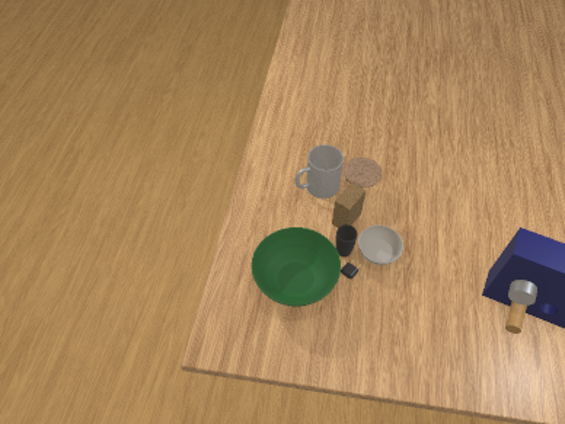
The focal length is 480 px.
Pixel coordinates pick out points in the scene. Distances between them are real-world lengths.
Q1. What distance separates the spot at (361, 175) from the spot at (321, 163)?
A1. 111 millimetres

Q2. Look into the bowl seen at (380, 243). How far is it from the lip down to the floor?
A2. 30 millimetres

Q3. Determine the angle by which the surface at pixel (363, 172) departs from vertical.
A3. 90 degrees

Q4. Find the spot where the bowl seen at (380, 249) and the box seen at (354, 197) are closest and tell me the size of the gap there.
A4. 39 millimetres

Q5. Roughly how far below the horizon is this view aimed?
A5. 54 degrees

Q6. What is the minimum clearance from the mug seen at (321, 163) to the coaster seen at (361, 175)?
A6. 21 millimetres

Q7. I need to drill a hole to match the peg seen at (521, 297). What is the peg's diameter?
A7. 50 millimetres

